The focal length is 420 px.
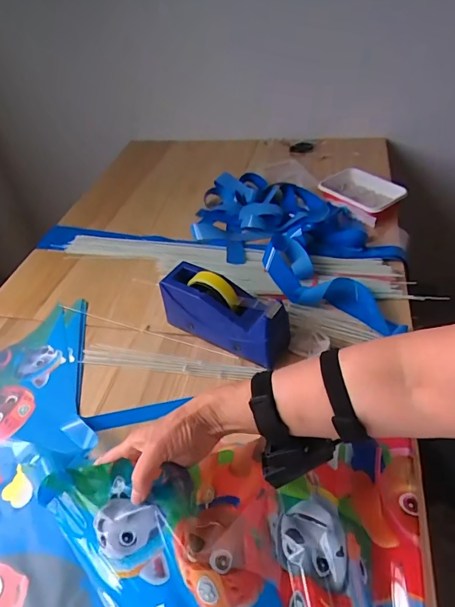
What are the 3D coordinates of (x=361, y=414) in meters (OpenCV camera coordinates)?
(0.113, 0.093, 0.352)

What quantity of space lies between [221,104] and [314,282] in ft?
1.68

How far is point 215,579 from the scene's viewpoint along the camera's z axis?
364mm

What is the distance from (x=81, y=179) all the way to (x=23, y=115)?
9.64 inches

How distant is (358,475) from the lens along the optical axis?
1.587 feet

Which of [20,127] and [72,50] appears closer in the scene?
[72,50]

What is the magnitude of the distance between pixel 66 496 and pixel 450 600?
767 millimetres

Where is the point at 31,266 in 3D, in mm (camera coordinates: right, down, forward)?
(-434, -83, 929)

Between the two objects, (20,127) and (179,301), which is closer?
(179,301)

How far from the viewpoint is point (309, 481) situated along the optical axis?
44.3cm

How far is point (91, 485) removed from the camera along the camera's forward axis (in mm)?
418

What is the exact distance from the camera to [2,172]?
1.48 metres

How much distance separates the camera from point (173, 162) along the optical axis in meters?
1.27

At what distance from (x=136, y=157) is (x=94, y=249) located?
19.01 inches

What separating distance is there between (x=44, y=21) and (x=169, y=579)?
113.5 centimetres

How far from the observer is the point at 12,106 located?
1.29m

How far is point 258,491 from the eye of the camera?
0.42 m

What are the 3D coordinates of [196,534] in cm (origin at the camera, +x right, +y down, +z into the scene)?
(-2.9, 21.9, 39.8)

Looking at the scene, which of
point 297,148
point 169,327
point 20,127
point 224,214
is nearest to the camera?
point 169,327

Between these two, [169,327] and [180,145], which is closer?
[169,327]

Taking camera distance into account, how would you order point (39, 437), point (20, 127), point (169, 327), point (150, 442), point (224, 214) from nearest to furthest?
point (150, 442)
point (39, 437)
point (169, 327)
point (224, 214)
point (20, 127)

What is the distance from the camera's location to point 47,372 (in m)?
0.67

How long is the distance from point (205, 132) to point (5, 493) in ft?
3.60
